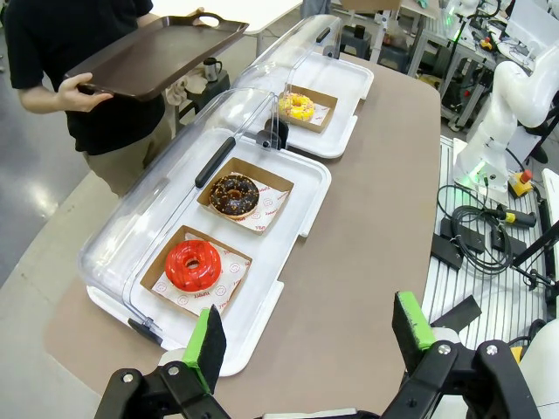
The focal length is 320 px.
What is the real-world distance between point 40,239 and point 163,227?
1.614m

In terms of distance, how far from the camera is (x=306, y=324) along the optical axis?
49.3 cm

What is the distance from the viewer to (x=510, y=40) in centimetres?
176.1

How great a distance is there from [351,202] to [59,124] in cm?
168.1

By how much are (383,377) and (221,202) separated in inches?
16.48

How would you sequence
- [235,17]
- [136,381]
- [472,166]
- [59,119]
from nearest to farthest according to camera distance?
[136,381]
[472,166]
[235,17]
[59,119]

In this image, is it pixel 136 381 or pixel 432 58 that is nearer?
pixel 136 381

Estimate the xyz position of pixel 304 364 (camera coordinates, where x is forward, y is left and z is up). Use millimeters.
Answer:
(456, -41, -236)

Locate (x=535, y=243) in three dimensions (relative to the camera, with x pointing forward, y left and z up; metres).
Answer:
(0.581, -0.624, -0.074)

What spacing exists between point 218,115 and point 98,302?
0.367 m

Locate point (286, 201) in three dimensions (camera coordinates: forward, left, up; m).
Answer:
(0.603, -0.015, 0.024)

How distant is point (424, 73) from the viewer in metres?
2.493

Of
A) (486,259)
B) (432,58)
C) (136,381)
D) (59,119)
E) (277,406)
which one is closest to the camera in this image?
(136,381)

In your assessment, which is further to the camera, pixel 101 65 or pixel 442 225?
pixel 442 225

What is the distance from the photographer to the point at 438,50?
253.2 centimetres

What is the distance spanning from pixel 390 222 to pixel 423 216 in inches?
3.37

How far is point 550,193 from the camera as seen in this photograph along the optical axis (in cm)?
83.5

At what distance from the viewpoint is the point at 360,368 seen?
1.499ft

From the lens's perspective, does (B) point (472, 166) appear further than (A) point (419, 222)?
Yes

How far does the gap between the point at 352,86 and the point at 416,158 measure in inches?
11.83

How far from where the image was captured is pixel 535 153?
229.9 centimetres

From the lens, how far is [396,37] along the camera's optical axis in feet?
7.462

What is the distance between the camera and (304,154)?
2.303 feet
